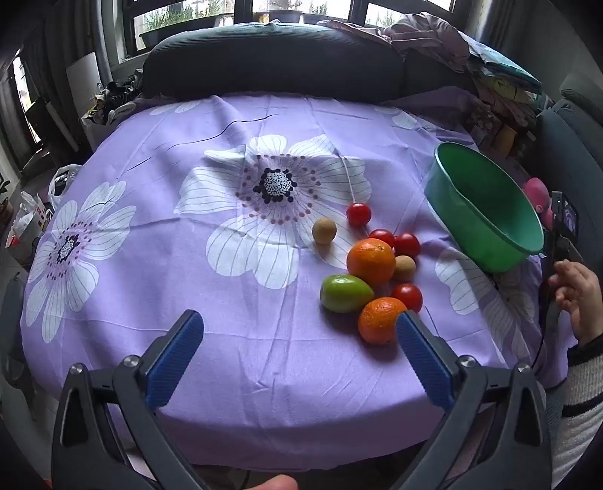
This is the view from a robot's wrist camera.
Pixel 441,181 or pixel 396,211, which one's closer?

pixel 441,181

Pixel 159,244 and pixel 475,311: distance? Measure in cm. Number only.

31.3

What's the z-distance of pixel 186,160 from the camera? Measure in cm. Number only.

26.7

Does pixel 279,259 sit beyond the 10 cm mark from the camera? (yes/no)

Yes.

which of pixel 424,245 and pixel 159,244 does the camera see from farther away

pixel 424,245

